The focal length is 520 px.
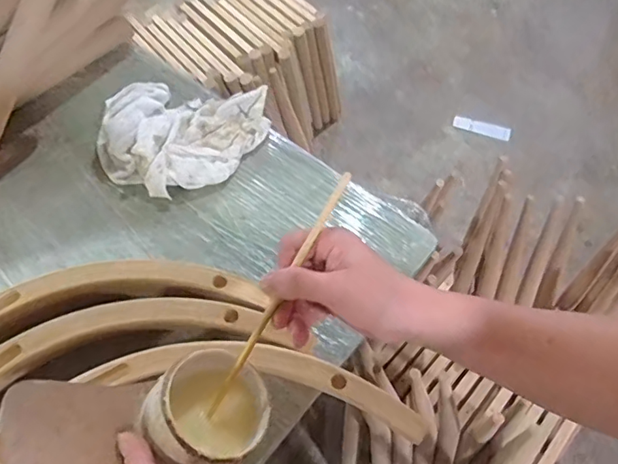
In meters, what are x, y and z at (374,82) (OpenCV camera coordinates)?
(0.266, -0.606, 2.097)

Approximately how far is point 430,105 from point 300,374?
5.601 feet

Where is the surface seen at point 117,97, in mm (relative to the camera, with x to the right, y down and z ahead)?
(-284, -200, 768)

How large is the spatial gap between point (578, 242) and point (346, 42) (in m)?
1.228

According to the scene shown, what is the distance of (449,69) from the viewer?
200.4cm

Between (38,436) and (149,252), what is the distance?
1.150 feet

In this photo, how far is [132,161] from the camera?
723 mm

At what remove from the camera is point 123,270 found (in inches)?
21.91

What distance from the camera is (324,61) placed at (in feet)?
5.574

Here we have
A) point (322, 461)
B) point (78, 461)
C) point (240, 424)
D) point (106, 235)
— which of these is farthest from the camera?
point (322, 461)

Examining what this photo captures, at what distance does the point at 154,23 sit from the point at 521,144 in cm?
136.5

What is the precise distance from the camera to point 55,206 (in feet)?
2.282

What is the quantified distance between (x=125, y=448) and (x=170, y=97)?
575mm

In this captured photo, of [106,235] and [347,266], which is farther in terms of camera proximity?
[106,235]

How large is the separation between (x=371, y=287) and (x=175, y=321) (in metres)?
0.262

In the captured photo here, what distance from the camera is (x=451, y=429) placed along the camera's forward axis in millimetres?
898

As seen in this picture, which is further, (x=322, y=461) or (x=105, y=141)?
(x=322, y=461)

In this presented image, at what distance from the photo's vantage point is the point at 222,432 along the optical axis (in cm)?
37.5

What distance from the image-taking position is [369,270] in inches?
14.10

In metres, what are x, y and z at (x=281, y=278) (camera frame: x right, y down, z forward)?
(-0.019, 0.033, 0.364)

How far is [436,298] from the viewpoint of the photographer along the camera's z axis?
0.357 metres

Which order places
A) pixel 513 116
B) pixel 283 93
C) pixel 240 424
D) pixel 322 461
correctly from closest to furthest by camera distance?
pixel 240 424, pixel 322 461, pixel 283 93, pixel 513 116

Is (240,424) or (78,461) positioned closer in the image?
(78,461)
